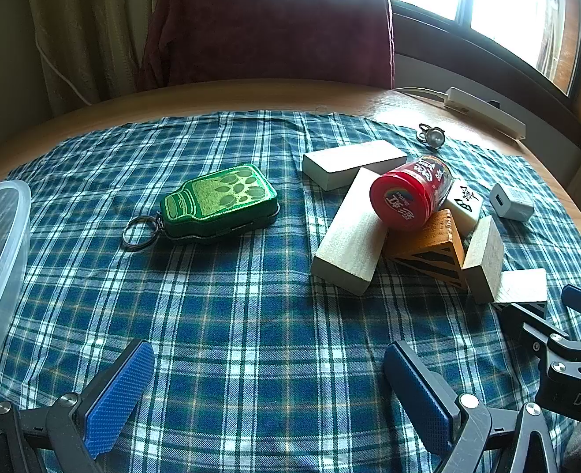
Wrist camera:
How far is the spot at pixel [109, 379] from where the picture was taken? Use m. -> The depth is 0.07 m.
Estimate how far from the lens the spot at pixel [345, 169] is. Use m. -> Somewhere near 0.18 m.
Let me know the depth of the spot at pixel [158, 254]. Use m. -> 0.14 m, roughly.
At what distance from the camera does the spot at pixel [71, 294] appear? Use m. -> 0.11 m.
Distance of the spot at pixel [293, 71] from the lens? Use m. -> Looks like 0.43 m.
